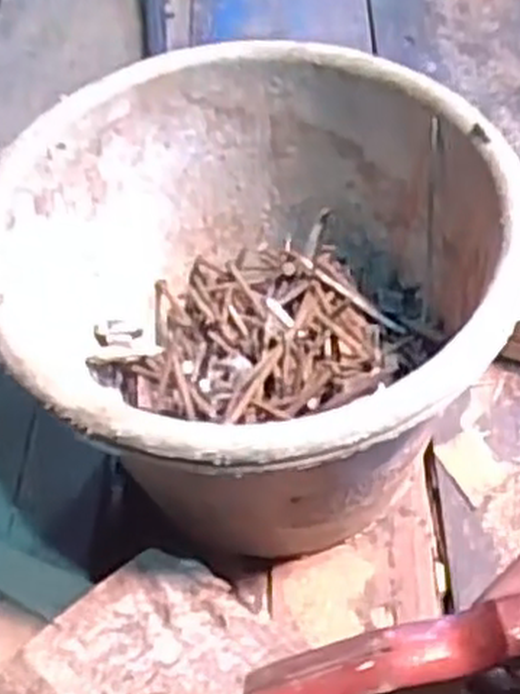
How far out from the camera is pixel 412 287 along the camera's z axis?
0.589 m

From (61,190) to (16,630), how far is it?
263 millimetres

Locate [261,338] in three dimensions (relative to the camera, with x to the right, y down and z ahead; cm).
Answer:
(0.2, -0.4, 56.8)

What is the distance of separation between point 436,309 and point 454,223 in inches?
2.21

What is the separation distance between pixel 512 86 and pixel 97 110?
0.474 m

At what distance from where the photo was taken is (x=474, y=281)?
51.1cm

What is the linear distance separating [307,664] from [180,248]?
390mm

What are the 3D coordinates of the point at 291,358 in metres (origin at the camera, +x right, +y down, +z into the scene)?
(0.021, 0.009, 0.561)

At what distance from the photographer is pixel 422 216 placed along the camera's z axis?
568mm

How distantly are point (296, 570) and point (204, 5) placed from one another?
63.7cm

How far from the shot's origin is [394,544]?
57.0 cm

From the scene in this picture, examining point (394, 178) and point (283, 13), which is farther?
point (283, 13)

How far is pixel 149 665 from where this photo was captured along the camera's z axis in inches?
17.62

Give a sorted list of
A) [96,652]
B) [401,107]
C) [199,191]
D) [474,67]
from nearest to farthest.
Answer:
[96,652], [401,107], [199,191], [474,67]

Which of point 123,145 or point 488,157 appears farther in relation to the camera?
point 123,145

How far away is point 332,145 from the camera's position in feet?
1.894

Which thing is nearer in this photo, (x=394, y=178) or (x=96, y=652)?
(x=96, y=652)

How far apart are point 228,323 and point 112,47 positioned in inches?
18.11

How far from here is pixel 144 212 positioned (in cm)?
60.5

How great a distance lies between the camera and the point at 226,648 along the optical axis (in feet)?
1.480

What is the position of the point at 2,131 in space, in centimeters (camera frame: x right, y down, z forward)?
(-22.2, -18.4, 85.6)

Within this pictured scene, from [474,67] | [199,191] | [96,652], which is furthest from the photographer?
[474,67]

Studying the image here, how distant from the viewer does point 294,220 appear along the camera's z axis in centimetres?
62.5
